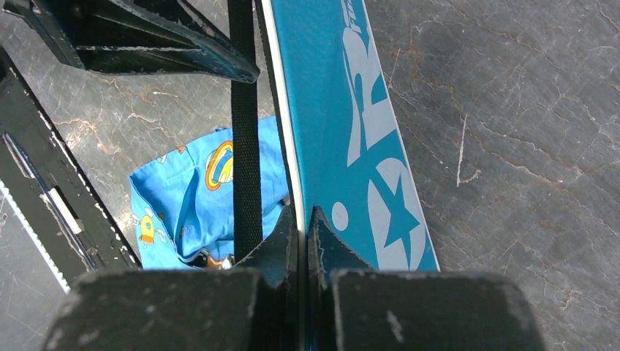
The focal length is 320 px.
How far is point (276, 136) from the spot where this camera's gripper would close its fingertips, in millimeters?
201

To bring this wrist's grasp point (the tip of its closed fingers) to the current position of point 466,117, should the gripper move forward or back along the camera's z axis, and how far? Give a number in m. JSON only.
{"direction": "forward", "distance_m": 0.147}

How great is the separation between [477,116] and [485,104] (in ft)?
0.04

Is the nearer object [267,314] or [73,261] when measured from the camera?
[267,314]

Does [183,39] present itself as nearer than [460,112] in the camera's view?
Yes

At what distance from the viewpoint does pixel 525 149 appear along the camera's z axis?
28.8 centimetres

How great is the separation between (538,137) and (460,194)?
84mm

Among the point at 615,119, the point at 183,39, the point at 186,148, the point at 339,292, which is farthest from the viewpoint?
the point at 186,148

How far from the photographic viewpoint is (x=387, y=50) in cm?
30.5

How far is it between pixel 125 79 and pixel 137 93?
2.3 centimetres

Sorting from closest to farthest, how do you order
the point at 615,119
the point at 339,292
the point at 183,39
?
the point at 339,292, the point at 183,39, the point at 615,119

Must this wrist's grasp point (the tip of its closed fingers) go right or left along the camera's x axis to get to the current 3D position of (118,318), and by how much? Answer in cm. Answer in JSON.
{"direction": "left", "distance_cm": 1.7}

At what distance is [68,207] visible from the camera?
0.42 meters

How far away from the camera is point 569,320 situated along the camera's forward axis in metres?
0.30

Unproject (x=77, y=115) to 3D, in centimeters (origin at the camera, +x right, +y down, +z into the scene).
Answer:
(-29.5, -7.8, 39.9)

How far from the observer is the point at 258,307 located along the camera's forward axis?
3.7 centimetres

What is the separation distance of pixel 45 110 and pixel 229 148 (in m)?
0.27

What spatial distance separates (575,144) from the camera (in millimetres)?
279

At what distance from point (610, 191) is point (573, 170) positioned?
0.03 metres

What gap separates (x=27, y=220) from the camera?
1.424 feet

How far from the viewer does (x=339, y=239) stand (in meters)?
0.10

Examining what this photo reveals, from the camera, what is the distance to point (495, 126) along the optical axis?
0.957 ft

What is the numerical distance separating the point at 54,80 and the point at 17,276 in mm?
286

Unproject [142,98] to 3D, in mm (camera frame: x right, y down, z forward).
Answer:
(-198, -93, 375)

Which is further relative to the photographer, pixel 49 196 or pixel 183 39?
pixel 49 196

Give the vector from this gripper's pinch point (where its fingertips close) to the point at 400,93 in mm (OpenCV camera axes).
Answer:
(91, -97, 158)

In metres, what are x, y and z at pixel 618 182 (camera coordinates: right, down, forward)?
(0.271, 0.005, 0.275)
